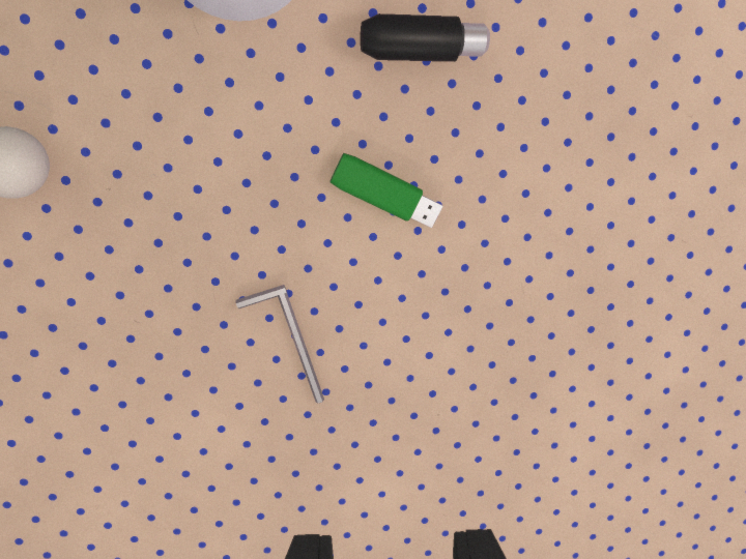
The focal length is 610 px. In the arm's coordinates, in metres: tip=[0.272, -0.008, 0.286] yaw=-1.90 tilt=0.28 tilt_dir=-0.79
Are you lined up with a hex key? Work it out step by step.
Hex key: at (293, 330)
Where the gripper would land: (326, 273)
Error right in the picture: about -0.017 m
Error up in the picture: about -0.027 m
Picture right, in the arm's axes = (cos(yaw), sin(yaw)) = (cos(-1.90), sin(-1.90)) = (-0.323, -0.946)
Picture up, in the arm's axes = (-sin(yaw), cos(yaw)) = (0.946, -0.323)
Move = error right * picture right + error up * picture up = -0.017 * (-0.323, -0.946) + (-0.027) * (0.946, -0.323) = (-0.020, 0.025) m
New position = tip + move = (0.272, -0.008) + (-0.020, 0.025) = (0.252, 0.017) m
Length of the move = sqrt((-0.020)^2 + 0.025^2) = 0.032 m
Lined up (within 0.02 m)? 0.032 >= 0.02, so no
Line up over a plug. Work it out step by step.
Plug: at (383, 190)
Where the gripper would land: (326, 273)
Error right in the picture: about 0.028 m
Error up in the picture: about 0.040 m
Picture right, in the arm's axes = (cos(yaw), sin(yaw)) = (cos(-1.90), sin(-1.90)) = (-0.323, -0.946)
Picture up, in the arm's axes = (-sin(yaw), cos(yaw)) = (0.946, -0.323)
Move = error right * picture right + error up * picture up = 0.028 * (-0.323, -0.946) + 0.040 * (0.946, -0.323) = (0.029, -0.039) m
New position = tip + move = (0.272, -0.008) + (0.029, -0.039) = (0.301, -0.047) m
Length of the move = sqrt(0.029^2 + (-0.039)^2) = 0.049 m
Lined up already (within 0.02 m)? 0.049 >= 0.02, so no
